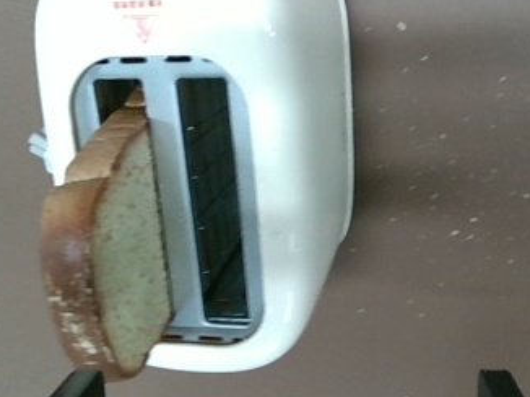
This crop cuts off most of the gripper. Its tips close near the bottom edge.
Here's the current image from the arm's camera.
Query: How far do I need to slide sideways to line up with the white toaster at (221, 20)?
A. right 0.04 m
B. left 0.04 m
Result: B
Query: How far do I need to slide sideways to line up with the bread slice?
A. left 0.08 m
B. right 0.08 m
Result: A
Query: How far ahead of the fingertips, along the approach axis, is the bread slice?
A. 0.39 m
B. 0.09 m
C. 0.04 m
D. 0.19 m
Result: B
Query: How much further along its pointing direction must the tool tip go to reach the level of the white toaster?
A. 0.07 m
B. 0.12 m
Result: B
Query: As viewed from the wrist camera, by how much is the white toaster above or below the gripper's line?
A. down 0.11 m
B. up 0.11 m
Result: B
